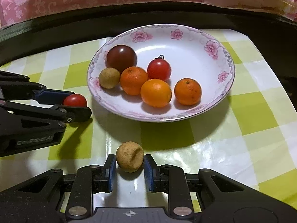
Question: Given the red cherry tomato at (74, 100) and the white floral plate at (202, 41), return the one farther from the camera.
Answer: The white floral plate

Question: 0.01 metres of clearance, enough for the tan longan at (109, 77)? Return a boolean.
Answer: False

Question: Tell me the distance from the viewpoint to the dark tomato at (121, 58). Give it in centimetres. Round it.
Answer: Roughly 22 centimetres

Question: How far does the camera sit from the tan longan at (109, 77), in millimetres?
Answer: Roughly 208 millimetres

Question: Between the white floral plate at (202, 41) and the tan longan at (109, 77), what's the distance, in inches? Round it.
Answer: Roughly 6 inches

